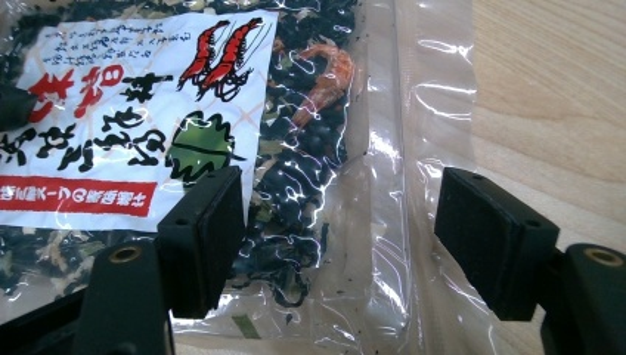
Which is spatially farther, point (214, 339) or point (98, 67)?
point (98, 67)

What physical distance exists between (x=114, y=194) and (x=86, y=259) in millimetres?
24

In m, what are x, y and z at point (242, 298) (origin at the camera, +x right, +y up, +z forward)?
(-0.023, -0.041, 0.108)

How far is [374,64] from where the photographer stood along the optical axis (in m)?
0.136

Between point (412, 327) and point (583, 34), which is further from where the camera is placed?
point (583, 34)

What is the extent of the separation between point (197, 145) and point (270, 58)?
0.044m

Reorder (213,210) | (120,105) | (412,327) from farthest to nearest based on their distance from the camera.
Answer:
1. (120,105)
2. (412,327)
3. (213,210)

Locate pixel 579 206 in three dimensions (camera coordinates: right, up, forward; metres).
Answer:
(0.088, -0.010, 0.105)

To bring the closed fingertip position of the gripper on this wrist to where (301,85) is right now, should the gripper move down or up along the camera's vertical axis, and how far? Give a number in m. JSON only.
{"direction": "up", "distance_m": 0.041}

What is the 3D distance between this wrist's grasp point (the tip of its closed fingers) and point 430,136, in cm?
4.3

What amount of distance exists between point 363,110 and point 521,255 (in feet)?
0.256

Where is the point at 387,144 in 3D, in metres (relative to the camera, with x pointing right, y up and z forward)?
(0.029, 0.013, 0.123)

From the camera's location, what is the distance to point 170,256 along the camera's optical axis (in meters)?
0.064

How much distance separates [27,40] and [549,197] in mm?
232

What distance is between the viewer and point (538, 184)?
11.0cm

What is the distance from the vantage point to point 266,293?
107 millimetres

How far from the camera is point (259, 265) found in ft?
0.325

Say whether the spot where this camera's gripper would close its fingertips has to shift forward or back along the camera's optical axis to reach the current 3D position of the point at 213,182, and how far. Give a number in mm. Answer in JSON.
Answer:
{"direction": "back", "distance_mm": 29}

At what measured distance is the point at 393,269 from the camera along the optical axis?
10.7 centimetres

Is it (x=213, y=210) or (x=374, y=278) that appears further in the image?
(x=374, y=278)

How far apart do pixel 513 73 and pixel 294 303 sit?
0.121 metres

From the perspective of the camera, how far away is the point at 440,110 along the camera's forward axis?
4.90 inches

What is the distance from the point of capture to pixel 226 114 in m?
0.117

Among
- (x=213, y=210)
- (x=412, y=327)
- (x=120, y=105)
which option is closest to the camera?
(x=213, y=210)

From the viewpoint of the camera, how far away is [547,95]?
0.396ft

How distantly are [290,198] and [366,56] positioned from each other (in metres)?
0.071

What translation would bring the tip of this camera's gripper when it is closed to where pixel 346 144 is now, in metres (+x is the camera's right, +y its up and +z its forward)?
(0.003, 0.018, 0.002)
